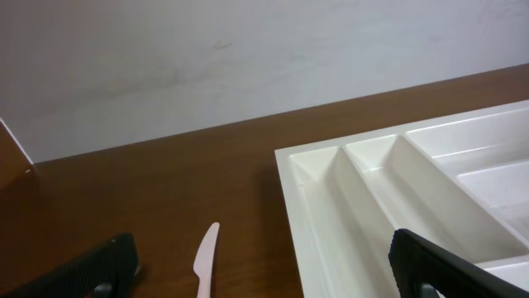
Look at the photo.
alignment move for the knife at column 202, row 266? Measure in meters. left: 0.069m, down: 0.176m
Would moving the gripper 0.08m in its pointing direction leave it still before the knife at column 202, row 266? yep
